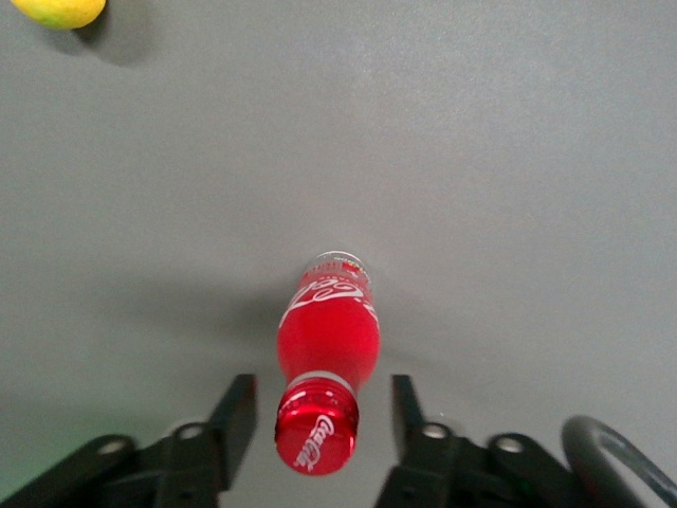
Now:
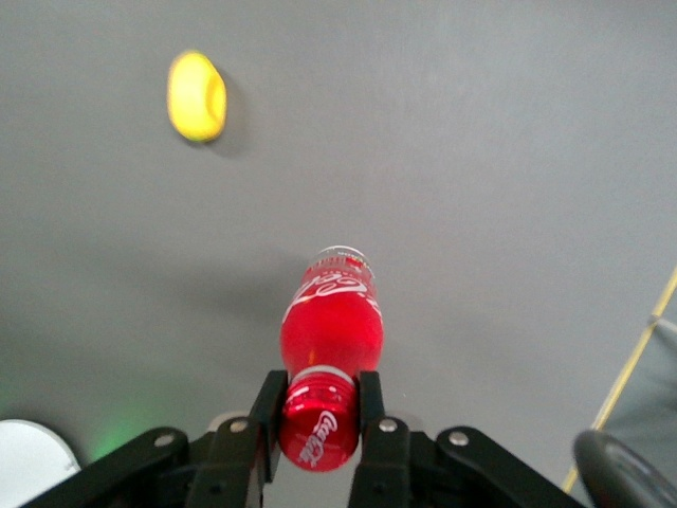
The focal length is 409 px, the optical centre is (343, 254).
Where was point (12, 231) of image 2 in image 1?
out of view
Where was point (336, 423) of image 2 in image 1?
moved
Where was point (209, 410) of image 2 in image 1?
hidden
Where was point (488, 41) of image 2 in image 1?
out of view
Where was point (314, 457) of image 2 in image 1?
moved
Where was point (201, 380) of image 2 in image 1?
[133, 418]
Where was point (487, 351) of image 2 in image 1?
[570, 329]
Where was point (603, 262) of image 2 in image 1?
out of view
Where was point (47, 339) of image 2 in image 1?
out of view
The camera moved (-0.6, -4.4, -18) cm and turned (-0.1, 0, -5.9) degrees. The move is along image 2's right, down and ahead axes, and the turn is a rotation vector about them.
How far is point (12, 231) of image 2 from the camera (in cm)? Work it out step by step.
In image 1: out of view, so can't triangulate
Estimated depth: about 47.7 cm
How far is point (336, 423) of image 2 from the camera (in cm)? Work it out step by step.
In image 1: it moved, so can't triangulate
Estimated depth: about 12.0 cm
